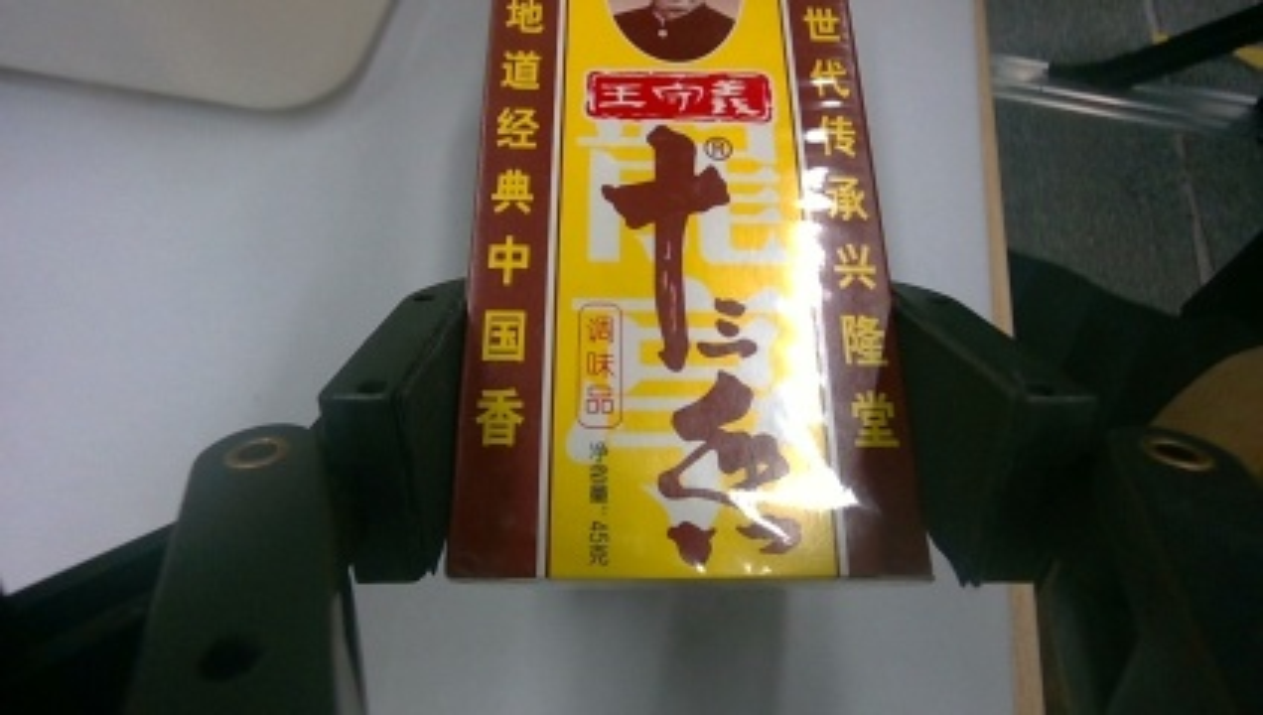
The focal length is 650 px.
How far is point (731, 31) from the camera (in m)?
0.094
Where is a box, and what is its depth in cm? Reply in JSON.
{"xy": [686, 445], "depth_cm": 7.4}
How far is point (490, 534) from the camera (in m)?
0.070
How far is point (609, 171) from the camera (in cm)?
8.5
